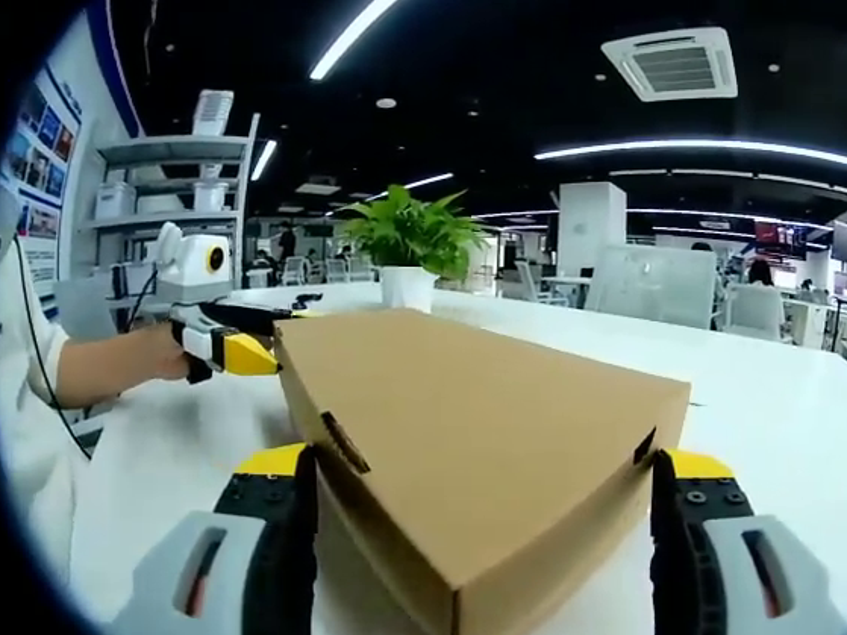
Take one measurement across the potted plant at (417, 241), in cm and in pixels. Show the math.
Physical size ≈ 25.3 cm
Edges: (379, 264), (465, 215)
Apparent size = sqrt((465 - 379)^2 + (264 - 215)^2) = 99 px
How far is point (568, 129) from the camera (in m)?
3.220
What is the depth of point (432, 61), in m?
2.151
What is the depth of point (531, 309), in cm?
102.7
